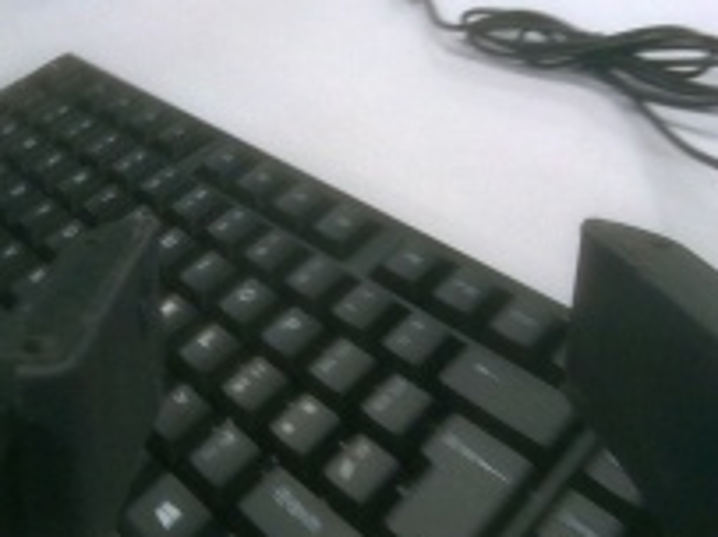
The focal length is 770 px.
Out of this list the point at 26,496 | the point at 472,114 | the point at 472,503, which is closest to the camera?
the point at 26,496

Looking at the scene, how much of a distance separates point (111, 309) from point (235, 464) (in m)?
0.12

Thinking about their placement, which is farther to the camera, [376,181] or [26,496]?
[376,181]

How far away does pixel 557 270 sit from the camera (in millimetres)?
253

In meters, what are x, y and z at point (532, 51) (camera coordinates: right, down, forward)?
(0.074, -0.093, 0.331)

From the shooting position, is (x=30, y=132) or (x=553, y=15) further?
(x=553, y=15)

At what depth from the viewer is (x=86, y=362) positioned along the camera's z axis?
0.07 meters

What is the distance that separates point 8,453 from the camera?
0.07m

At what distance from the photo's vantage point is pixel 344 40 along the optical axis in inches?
14.62

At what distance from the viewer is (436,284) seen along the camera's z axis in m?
0.22

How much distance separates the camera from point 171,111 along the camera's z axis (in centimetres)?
30.0

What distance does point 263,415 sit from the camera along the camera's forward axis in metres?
0.20

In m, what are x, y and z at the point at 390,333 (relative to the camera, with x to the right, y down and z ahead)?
(0.008, 0.017, 0.211)

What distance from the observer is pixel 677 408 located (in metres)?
0.08

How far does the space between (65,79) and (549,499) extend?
0.877ft

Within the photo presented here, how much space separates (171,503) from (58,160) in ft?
0.51

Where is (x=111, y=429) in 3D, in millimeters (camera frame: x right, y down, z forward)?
(-25, 16, 76)

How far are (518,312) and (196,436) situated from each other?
0.09 metres

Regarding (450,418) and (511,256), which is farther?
(511,256)

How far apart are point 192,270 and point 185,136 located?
7.2 centimetres

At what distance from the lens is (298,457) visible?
189 millimetres

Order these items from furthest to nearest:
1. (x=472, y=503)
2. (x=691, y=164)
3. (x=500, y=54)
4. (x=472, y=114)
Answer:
(x=500, y=54) → (x=472, y=114) → (x=691, y=164) → (x=472, y=503)
